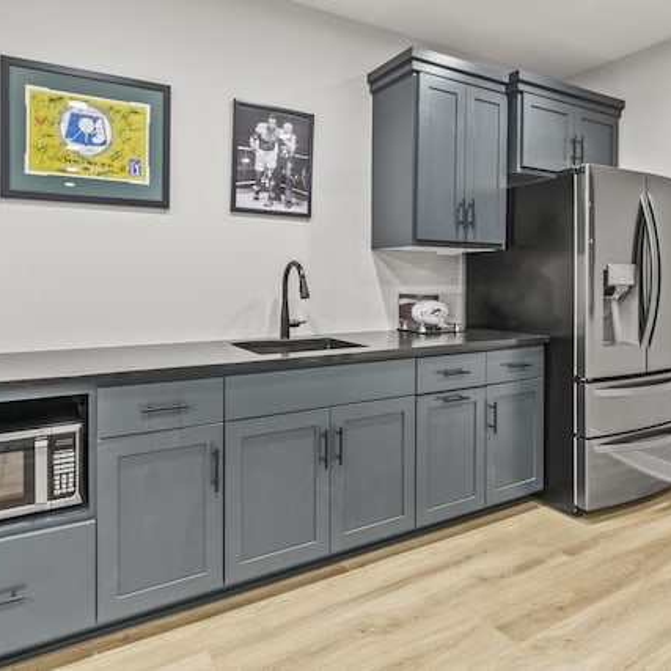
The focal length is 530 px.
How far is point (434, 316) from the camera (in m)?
3.057
